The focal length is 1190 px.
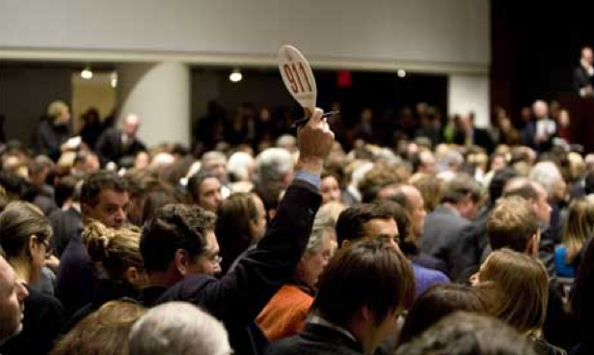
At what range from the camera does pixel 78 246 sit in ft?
19.9

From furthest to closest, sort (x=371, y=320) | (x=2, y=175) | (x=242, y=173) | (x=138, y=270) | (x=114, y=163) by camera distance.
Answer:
(x=114, y=163), (x=242, y=173), (x=2, y=175), (x=138, y=270), (x=371, y=320)

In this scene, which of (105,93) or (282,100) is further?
(282,100)

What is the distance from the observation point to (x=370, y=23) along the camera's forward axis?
68.7 feet

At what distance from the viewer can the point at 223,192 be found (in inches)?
373

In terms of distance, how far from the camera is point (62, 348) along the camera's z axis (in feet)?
11.2

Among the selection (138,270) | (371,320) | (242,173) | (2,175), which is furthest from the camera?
(242,173)

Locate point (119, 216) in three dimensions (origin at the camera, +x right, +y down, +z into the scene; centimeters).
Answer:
(-102, 22, 686)

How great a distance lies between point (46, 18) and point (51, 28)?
154 mm

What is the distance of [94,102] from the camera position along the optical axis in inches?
870

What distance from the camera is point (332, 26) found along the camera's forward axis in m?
20.5

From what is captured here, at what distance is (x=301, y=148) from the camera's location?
13.8ft

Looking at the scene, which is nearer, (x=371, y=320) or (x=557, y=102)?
(x=371, y=320)

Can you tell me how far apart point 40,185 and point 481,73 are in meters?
13.5

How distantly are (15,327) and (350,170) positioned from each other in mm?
8387

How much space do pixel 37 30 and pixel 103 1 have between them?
116 centimetres

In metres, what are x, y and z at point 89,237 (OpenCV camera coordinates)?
(-0.93, 0.27, 5.36)

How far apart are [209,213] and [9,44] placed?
13102 millimetres

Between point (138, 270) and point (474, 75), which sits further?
point (474, 75)

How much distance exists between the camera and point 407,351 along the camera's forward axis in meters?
2.18

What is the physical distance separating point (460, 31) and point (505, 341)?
2084 centimetres

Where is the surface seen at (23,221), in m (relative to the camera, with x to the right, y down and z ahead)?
(-1.19, 0.19, 5.22)

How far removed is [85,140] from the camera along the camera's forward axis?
19.4 meters
